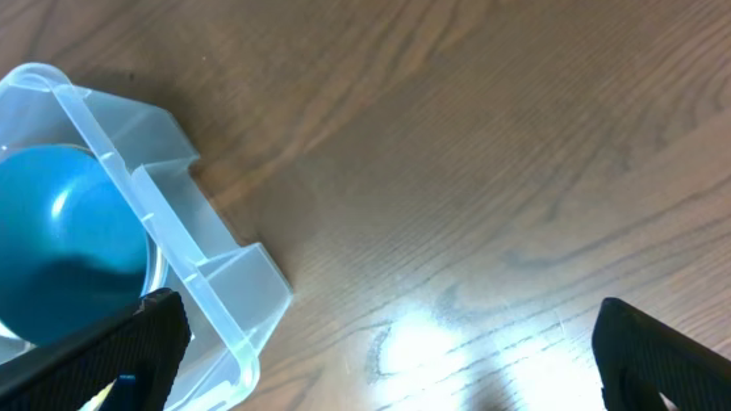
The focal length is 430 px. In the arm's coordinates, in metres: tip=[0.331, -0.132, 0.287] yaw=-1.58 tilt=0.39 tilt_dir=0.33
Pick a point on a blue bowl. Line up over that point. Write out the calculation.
Blue bowl: at (55, 231)
Going straight down, the gripper lands at: (430, 193)
Gap right in the image ~ -0.355 m
Gap up in the image ~ -0.040 m
Image right, in the arm's axes = (cos(yaw), sin(yaw)) = (cos(-1.58), sin(-1.58)) = (-0.009, -1.000)
Image up, in the arm's axes = (-sin(yaw), cos(yaw)) = (1.000, -0.009)
Move = gap right * image right + gap up * image up = -0.355 * (-0.009, -1.000) + (-0.040) * (1.000, -0.009) = (-0.037, 0.355) m
New position = tip + move = (0.331, -0.132) + (-0.037, 0.355) = (0.294, 0.223) m
Distance to move = sqrt((-0.037)**2 + 0.355**2) = 0.357 m
Lined up before moving (within 0.02 m)? 0.357 >= 0.02, so no
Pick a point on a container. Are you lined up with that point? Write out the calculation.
Container: at (36, 110)
Going straight down, the gripper lands at: (430, 193)
Gap right in the image ~ -0.295 m
Gap up in the image ~ 0.068 m
Image right, in the arm's axes = (cos(yaw), sin(yaw)) = (cos(-1.58), sin(-1.58)) = (-0.009, -1.000)
Image up, in the arm's axes = (-sin(yaw), cos(yaw)) = (1.000, -0.009)
Move = gap right * image right + gap up * image up = -0.295 * (-0.009, -1.000) + 0.068 * (1.000, -0.009) = (0.071, 0.294) m
New position = tip + move = (0.331, -0.132) + (0.071, 0.294) = (0.402, 0.162) m
Distance to move = sqrt(0.071**2 + 0.294**2) = 0.302 m
Lined up (within 0.02 m)? 0.302 >= 0.02, so no
